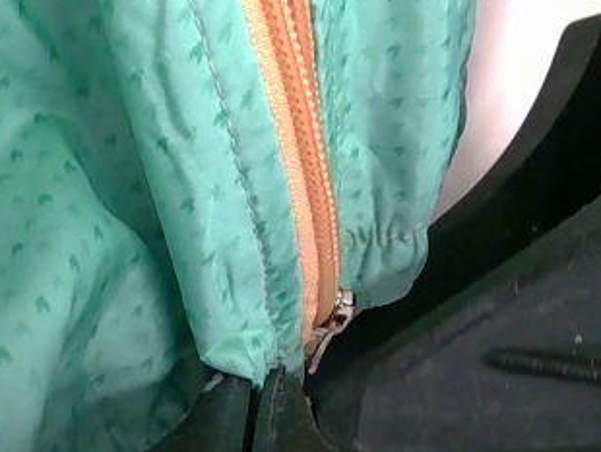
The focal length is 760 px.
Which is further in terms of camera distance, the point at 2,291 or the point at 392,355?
the point at 392,355

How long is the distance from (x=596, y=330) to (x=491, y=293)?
21 mm

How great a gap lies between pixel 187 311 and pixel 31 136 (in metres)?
0.036

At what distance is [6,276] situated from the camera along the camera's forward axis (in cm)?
10.4

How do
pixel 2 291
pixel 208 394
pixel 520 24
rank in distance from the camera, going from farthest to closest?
1. pixel 520 24
2. pixel 208 394
3. pixel 2 291

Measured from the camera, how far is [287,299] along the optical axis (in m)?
0.137

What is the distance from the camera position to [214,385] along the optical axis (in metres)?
0.130

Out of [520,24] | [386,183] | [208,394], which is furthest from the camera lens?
[520,24]

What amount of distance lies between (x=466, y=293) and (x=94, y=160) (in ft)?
0.225

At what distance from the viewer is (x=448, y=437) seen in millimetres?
134

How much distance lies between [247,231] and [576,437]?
72 millimetres

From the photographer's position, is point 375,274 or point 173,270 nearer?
point 173,270

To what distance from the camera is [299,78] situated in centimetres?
12.8

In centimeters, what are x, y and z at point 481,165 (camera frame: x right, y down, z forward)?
(6.3, -2.0, 26.8)

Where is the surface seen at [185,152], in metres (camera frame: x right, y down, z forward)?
(-0.017, -0.011, 0.115)

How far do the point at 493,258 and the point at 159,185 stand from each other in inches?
3.80

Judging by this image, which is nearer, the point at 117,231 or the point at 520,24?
the point at 117,231

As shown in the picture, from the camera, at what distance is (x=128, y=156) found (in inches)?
4.85

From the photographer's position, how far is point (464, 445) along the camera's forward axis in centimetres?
13.4

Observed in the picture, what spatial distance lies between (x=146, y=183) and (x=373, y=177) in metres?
0.051

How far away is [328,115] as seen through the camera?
0.142m

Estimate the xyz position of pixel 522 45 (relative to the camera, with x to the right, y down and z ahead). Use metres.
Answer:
(0.084, -0.068, 0.299)

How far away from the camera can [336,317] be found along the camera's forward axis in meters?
0.153
